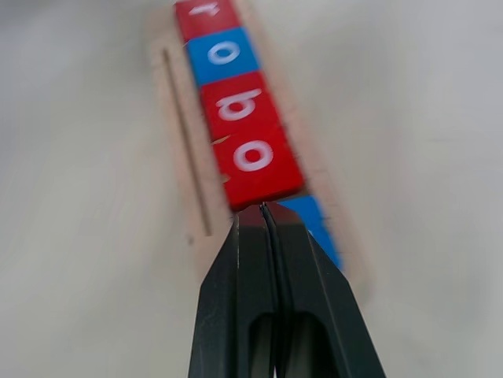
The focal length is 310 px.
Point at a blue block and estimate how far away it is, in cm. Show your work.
Position in the image: (221, 55)
Endpoints: (191, 64), (251, 46)
Size in the image = √((251 - 191)² + (64 - 46)²) = 63 px
Physical size ≈ 2.9 cm
Depth = focal length · physical size / size in the image = 310 · 2.9 / 63 = 14.3 cm
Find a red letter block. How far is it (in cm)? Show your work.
Position in the image: (238, 104)
Endpoints: (205, 113), (270, 96)
Size in the image = √((270 - 205)² + (113 - 96)²) = 67 px
Physical size ≈ 2.8 cm
Depth = focal length · physical size / size in the image = 310 · 2.8 / 67 = 13.0 cm
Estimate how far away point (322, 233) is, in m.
0.106
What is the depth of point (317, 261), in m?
0.067
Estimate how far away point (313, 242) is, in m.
0.073
